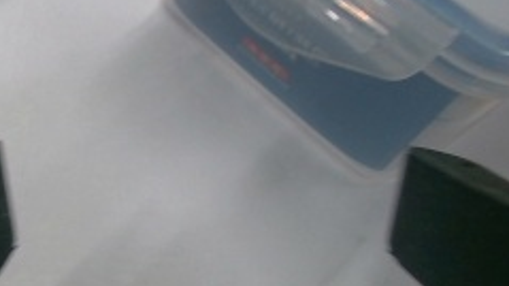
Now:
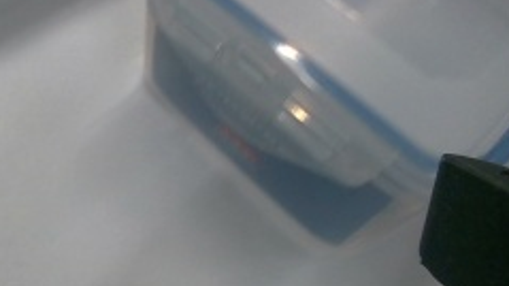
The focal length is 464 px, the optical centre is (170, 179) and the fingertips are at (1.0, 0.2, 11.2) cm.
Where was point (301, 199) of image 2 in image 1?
[340, 119]
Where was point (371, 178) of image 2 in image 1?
[425, 65]
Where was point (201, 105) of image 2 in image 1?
[225, 20]
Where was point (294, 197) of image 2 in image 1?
[332, 118]
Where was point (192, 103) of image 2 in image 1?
[215, 19]
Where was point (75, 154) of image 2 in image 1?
[91, 82]
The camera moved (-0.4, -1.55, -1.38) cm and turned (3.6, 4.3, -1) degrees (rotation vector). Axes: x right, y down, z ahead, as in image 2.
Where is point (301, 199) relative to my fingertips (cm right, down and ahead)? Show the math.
Match in image 1: (340, 119)
Lens distortion: small
With the camera's turn undone = (340, 119) rotated by (-3.6, -4.3, 1) degrees = (301, 152)
Shift in y = 152 - 199 = -47 px
Pixels from centre = 152 - 179 = -27 px
Depth = (focal length * move down - pixels from centre * move ahead) / shift = (464 * (-1.55) - (-27) * (-1.38)) / (-47) = (-719.2 - 37.26) / (-47) = -756.46 / (-47) = 16.1 cm
Right of the camera = (x - centre x) * depth / focal length = (301 - 170) * 16.1 / 464 = 4.5 cm
Down from the camera = (y - centre y) * depth / focal length = (199 - 179) * 16.1 / 464 = 0.7 cm
From the fingertips = (right, down, depth) - fingertips = (4.5, 0.7, 16.1) - (1.0, 0.2, 11.2) = (3.5, 0.5, 4.9) cm
Between the fingers? no
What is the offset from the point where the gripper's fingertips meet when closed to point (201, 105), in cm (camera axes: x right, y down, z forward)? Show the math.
Match in image 1: (225, 20)
Lens distortion: small
With the camera's turn undone = (225, 20) rotated by (-3.6, -4.3, 1) degrees = (192, 53)
Shift in y = 53 - 105 = -52 px
Pixels from centre = 53 - 179 = -126 px
Depth = (focal length * move down - pixels from centre * move ahead) / shift = (464 * (-1.55) - (-126) * (-1.38)) / (-52) = (-719.2 - 173.88) / (-52) = -893.08 / (-52) = 17.2 cm
Right of the camera = (x - centre x) * depth / focal length = (201 - 170) * 17.2 / 464 = 1.1 cm
Down from the camera = (y - centre y) * depth / focal length = (105 - 179) * 17.2 / 464 = -2.7 cm
From the fingertips = (right, down, depth) - fingertips = (1.1, -2.7, 17.2) - (1.0, 0.2, 11.2) = (0.1, -2.9, 6.0) cm
Between the fingers? no
